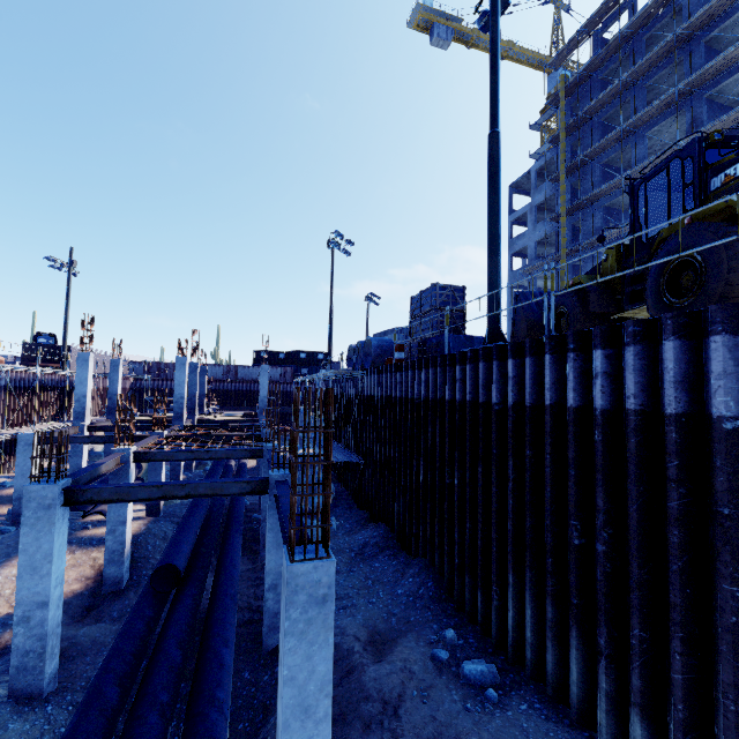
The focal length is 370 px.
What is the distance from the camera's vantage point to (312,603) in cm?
457

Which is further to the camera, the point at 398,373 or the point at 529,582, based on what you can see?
the point at 398,373

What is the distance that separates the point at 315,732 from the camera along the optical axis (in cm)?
451

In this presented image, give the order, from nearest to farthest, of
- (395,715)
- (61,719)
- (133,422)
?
(395,715) < (61,719) < (133,422)

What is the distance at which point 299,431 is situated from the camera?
4.66 m

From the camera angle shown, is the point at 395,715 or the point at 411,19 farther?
the point at 411,19

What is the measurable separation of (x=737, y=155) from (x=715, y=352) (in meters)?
5.26

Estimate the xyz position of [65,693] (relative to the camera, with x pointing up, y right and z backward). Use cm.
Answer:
(-705, -662, -804)

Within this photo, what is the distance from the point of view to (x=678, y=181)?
8844 mm

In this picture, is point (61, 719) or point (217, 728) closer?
point (217, 728)

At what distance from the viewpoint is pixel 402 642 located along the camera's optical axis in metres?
8.03

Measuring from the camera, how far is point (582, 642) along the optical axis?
5680 millimetres

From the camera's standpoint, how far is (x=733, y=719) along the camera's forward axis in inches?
152

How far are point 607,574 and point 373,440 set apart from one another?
36.0 ft

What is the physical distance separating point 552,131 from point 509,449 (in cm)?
6262

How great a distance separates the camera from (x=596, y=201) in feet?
108

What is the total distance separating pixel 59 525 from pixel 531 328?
46.1 ft

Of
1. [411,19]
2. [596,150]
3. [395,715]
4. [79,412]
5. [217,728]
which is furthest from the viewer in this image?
[411,19]

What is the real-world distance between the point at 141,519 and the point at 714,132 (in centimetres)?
2266

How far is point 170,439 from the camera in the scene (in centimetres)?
1703

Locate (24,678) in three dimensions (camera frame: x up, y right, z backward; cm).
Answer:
(-638, -712, -763)

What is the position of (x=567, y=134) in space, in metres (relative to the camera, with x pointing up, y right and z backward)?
(22.89, 19.29, -36.00)

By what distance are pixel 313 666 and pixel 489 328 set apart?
25.2 ft
